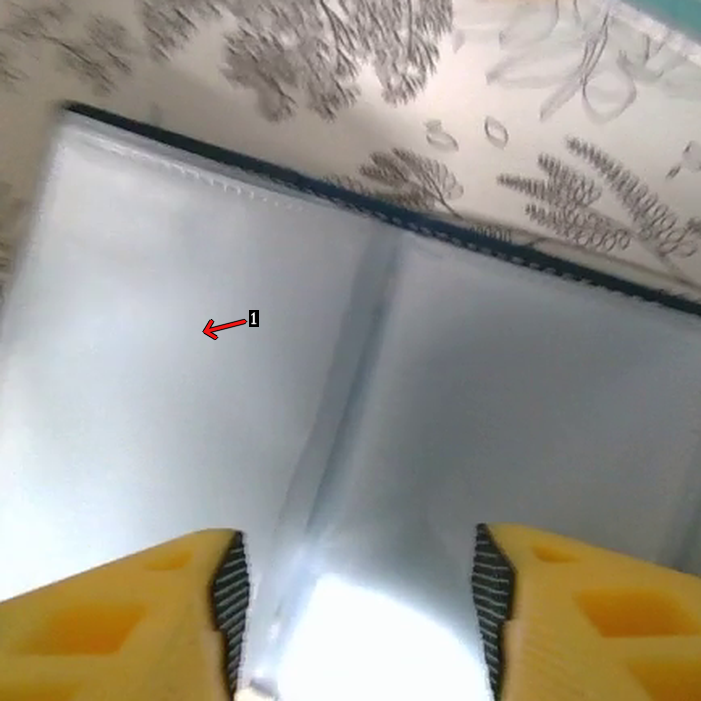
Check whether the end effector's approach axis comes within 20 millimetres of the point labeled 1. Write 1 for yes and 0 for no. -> 0
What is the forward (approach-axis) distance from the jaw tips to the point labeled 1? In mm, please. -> around 48 millimetres
